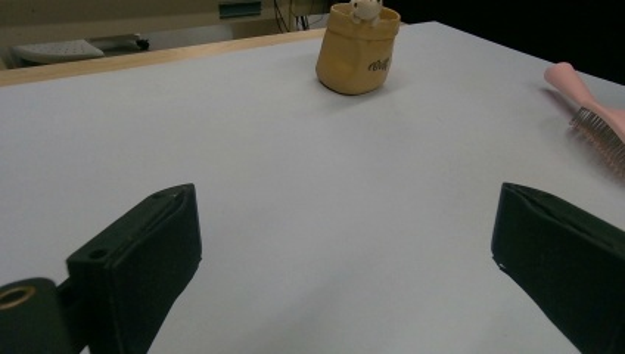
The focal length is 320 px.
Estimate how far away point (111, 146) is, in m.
0.24
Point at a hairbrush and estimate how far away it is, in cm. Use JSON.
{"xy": [594, 111], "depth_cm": 31.7}
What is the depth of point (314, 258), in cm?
18.6
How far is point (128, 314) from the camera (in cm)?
6.2
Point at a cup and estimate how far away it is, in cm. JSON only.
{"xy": [357, 49], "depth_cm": 31.8}
